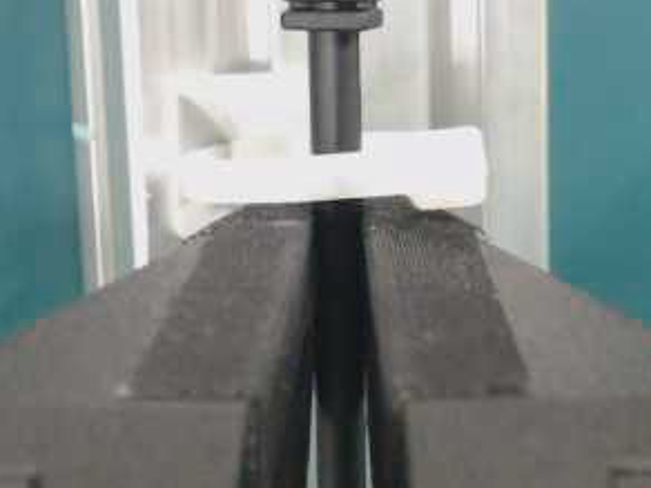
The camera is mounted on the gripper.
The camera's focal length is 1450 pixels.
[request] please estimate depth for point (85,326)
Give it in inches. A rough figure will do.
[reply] 4 inches
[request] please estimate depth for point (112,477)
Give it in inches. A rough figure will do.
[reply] 3 inches
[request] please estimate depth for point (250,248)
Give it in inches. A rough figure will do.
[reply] 5 inches
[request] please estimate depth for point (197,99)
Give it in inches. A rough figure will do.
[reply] 7 inches
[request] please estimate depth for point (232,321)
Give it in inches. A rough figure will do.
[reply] 4 inches
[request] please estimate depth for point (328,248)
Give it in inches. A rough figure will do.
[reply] 6 inches
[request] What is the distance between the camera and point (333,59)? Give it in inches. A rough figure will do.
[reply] 6 inches
